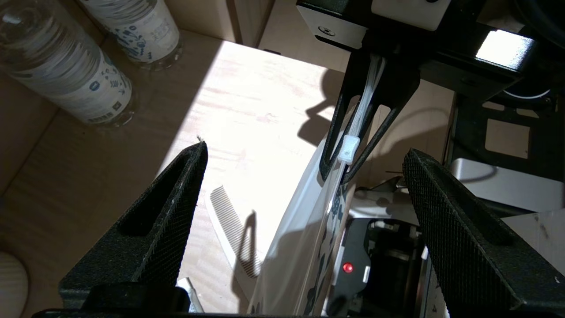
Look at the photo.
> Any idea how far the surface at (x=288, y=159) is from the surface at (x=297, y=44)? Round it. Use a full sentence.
The real-world distance between the surface at (x=288, y=159) and the surface at (x=297, y=44) is approximately 113 cm.
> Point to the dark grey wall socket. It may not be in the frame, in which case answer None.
None
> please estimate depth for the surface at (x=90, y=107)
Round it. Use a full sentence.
The distance from the camera to the surface at (x=90, y=107) is 28 cm.
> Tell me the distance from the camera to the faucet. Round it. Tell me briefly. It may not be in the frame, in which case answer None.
None
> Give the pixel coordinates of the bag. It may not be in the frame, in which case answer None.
(x=299, y=229)
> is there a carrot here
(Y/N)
N
